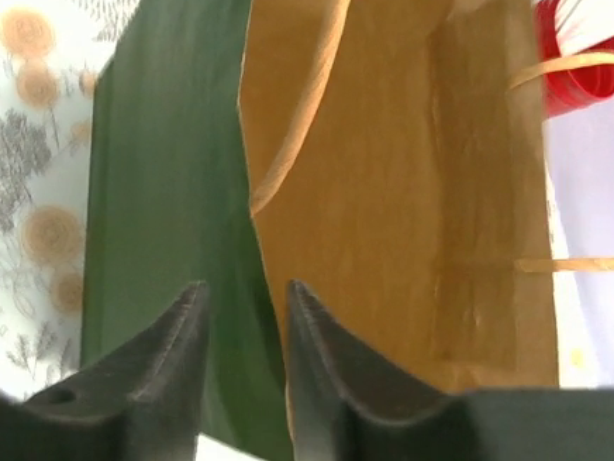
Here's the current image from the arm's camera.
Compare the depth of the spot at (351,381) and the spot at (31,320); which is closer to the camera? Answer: the spot at (351,381)
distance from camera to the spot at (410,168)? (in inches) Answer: 12.1 inches
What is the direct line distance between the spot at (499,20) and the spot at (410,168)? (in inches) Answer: 3.4 inches
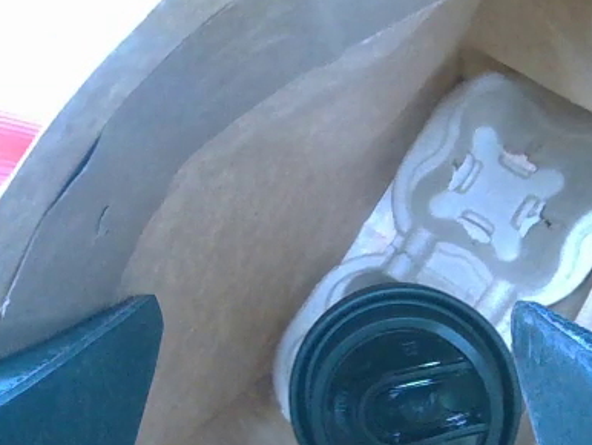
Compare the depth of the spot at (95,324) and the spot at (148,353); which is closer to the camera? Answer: the spot at (95,324)
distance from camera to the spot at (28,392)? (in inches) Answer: 3.6 inches
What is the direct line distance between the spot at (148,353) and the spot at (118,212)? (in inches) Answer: 1.6 inches
